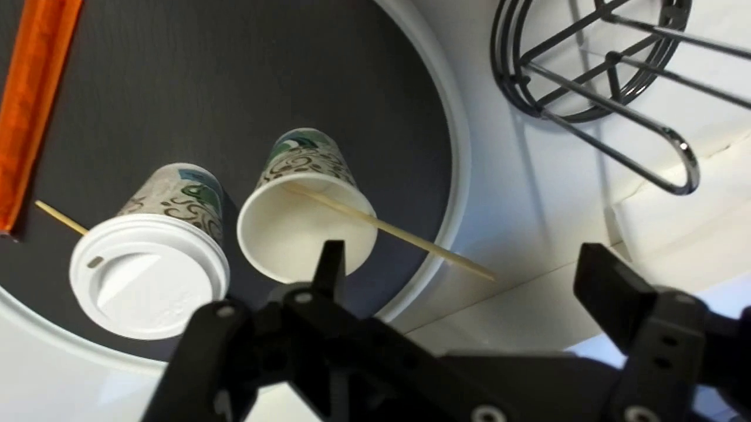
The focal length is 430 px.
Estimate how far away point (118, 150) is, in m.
0.343
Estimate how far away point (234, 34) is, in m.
0.314
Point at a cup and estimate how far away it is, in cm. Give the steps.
Position in the image: (288, 224)
Edges: (240, 247), (354, 182)
Size in the image = √((354 − 240)² + (247 − 182)²) = 131 px
Physical size ≈ 8.4 cm
Distance = focal length × physical size / size in the image = 430 × 8.4 / 131 = 27.6 cm
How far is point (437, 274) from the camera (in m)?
0.507
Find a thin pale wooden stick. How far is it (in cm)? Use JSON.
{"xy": [40, 204], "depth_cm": 35.2}
